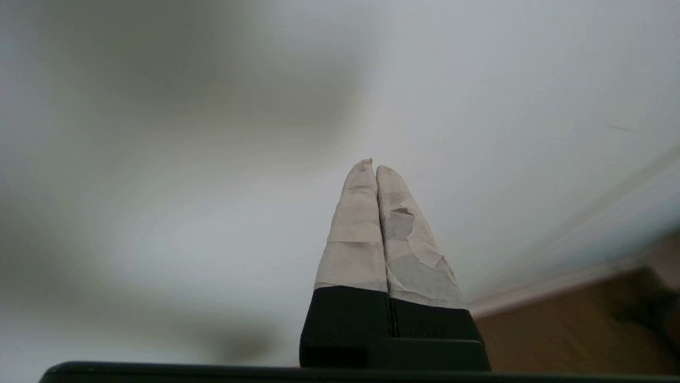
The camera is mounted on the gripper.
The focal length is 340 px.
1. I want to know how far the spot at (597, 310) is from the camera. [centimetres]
137.8
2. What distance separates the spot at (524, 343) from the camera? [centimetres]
121.7
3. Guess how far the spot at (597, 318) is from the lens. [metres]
1.355
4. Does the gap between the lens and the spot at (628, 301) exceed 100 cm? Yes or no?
Yes.
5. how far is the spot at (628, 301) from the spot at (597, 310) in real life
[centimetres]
18.4
